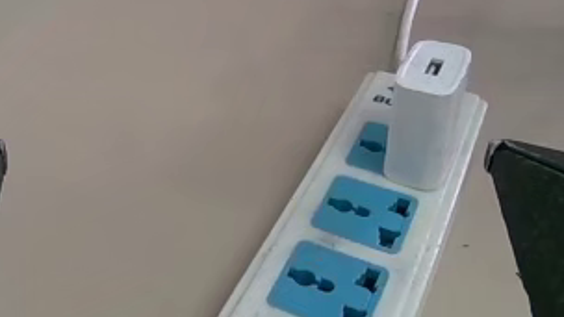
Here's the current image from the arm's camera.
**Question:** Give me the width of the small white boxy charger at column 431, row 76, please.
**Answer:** 2.4 cm

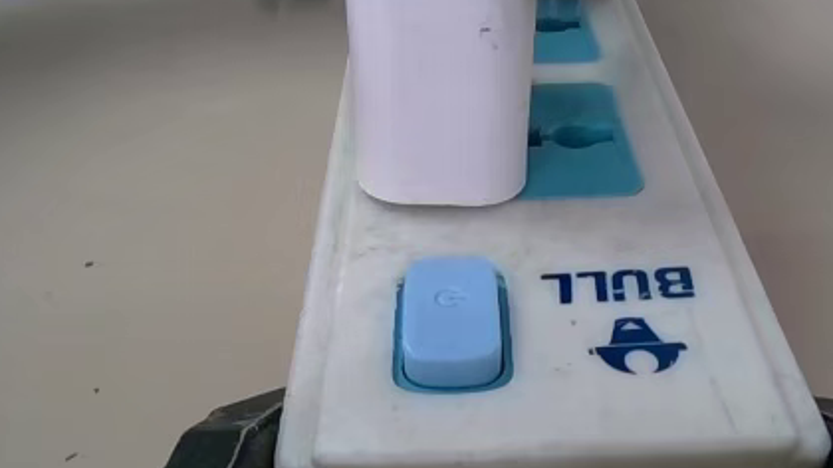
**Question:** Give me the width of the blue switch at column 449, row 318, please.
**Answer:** 1.1 cm

